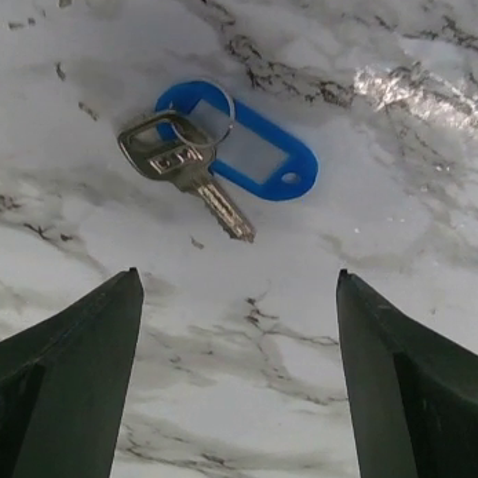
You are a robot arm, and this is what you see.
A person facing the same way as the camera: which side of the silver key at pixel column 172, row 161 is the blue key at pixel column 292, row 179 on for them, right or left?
right
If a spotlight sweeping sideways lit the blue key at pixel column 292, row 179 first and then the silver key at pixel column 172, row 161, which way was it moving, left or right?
left
